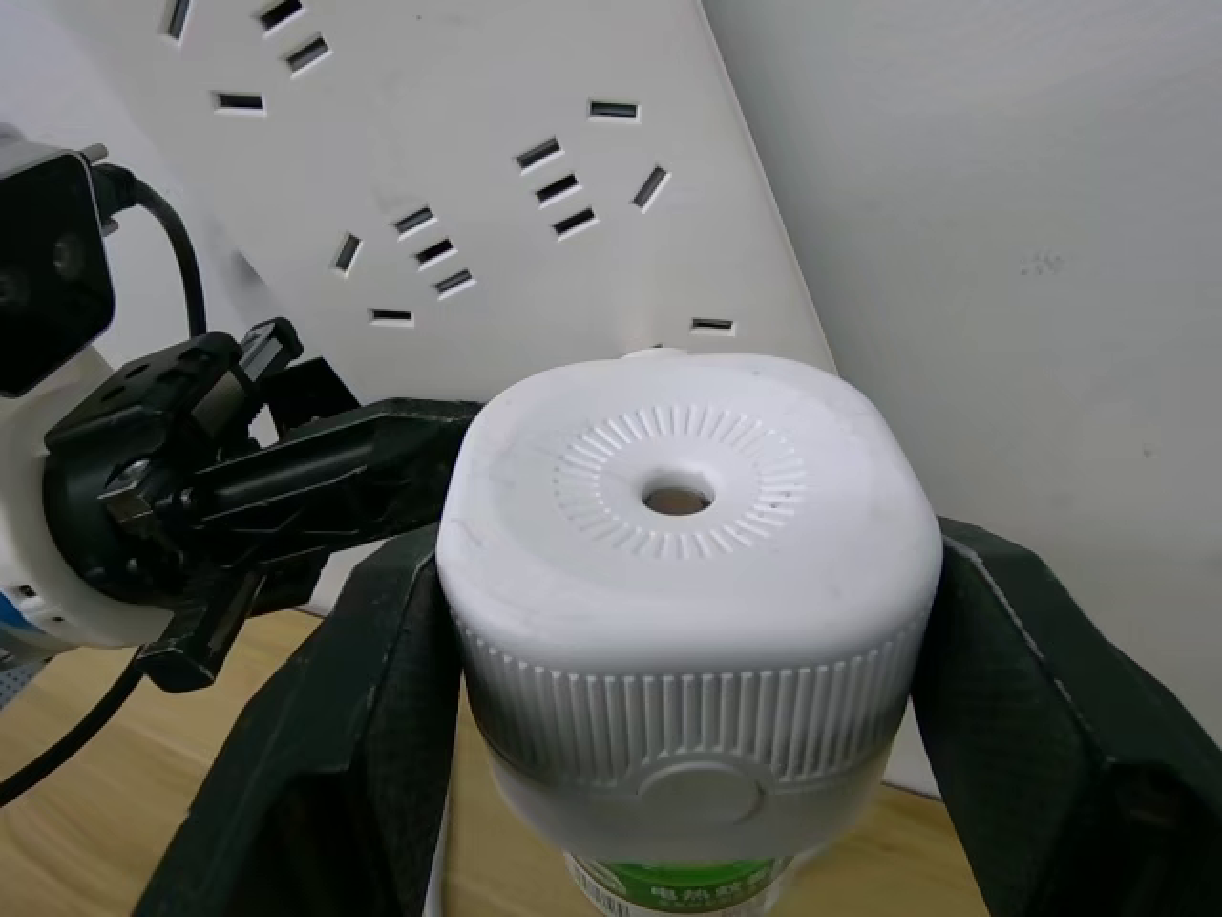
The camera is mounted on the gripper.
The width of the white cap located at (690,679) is 48 millimetres.
